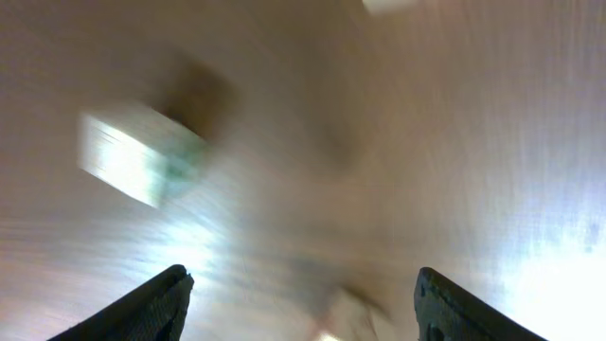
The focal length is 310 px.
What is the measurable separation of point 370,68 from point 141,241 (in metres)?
0.170

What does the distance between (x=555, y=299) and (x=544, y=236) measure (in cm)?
3.0

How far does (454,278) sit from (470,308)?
0.255 ft

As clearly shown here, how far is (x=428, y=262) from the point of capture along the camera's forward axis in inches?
5.42

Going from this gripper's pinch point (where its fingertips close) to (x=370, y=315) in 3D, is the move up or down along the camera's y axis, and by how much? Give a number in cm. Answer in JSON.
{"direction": "down", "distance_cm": 4.0}

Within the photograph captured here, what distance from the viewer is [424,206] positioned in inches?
5.11

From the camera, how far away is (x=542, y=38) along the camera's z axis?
0.100 metres

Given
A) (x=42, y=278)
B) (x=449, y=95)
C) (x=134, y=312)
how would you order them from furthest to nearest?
(x=42, y=278) > (x=449, y=95) > (x=134, y=312)

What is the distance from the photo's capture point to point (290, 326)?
6.98 inches

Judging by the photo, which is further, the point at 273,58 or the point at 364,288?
the point at 364,288

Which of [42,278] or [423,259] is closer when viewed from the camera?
[423,259]

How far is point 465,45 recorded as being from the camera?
0.107 m

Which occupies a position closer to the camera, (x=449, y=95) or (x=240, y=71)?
(x=449, y=95)

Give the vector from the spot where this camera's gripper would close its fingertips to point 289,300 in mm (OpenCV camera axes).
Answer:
(-6, 38, 76)

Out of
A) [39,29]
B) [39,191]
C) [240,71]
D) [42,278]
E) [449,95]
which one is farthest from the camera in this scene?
[42,278]

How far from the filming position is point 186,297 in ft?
0.311

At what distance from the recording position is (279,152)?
14.3 cm

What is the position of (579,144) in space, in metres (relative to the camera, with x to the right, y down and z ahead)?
(0.097, -0.009, 0.106)

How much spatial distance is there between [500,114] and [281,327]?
15.6 cm

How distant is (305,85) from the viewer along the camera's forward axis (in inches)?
5.07

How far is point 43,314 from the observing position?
265 mm

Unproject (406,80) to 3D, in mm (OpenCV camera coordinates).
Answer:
(40, -34, 116)

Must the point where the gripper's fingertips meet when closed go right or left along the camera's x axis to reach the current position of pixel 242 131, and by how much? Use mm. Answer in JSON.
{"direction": "left", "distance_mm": 27}

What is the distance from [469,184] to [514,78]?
0.041 metres

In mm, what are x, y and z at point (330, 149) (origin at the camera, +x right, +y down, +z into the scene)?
(13, -9, 135)

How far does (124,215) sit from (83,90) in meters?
0.076

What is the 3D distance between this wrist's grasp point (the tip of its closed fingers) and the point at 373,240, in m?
0.059
